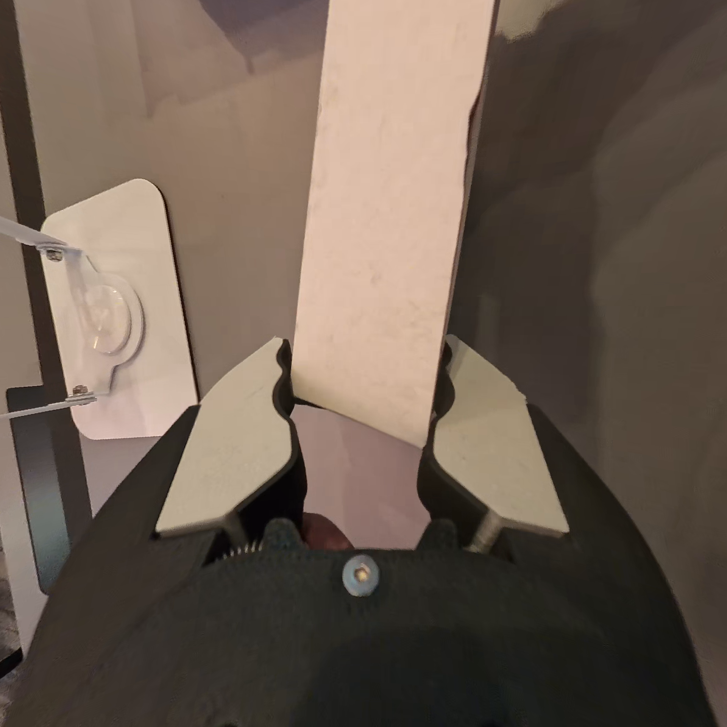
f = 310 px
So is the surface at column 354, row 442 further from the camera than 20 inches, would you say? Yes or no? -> no
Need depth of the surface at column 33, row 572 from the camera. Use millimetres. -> 376 millimetres
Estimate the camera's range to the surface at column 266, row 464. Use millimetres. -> 71 millimetres
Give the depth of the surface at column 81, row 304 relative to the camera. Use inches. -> 11.4 inches
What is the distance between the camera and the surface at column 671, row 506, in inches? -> 6.8 inches
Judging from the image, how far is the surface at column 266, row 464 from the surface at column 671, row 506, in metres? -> 0.230 metres
